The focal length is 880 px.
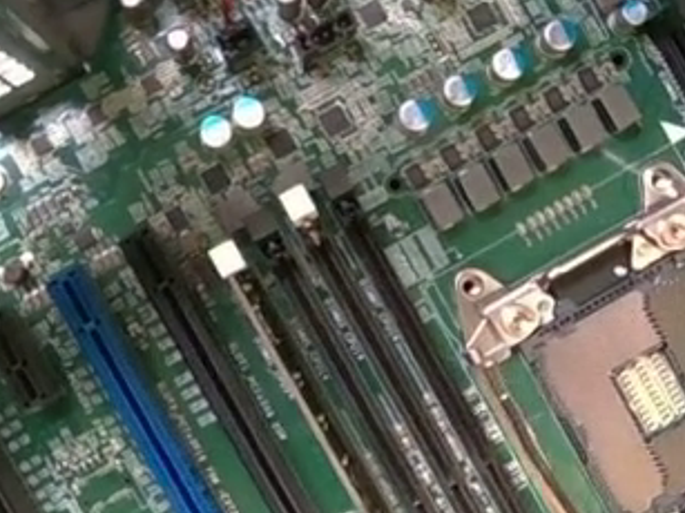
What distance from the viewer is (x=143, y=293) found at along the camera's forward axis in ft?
0.733

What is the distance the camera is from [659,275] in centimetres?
22.7

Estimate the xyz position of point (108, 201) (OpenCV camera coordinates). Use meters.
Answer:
(-0.060, -0.014, 0.223)

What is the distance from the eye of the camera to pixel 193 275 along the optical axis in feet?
0.733

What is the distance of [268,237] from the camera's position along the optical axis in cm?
20.7

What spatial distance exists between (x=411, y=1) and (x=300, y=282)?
78mm

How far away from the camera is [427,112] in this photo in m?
0.219

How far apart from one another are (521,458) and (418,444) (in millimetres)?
28

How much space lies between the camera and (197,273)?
0.223m

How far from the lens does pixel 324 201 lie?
8.76 inches

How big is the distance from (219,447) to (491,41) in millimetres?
126

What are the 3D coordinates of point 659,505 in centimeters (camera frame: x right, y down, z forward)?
(8.2, 6.4, 22.5)

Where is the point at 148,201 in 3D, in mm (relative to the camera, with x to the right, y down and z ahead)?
(-50, -14, 224)

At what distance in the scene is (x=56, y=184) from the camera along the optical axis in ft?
0.732

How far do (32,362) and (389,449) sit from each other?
91 millimetres

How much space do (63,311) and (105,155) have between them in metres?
0.041

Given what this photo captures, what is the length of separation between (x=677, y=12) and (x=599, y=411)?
100 millimetres

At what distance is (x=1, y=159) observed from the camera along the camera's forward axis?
22.3 centimetres
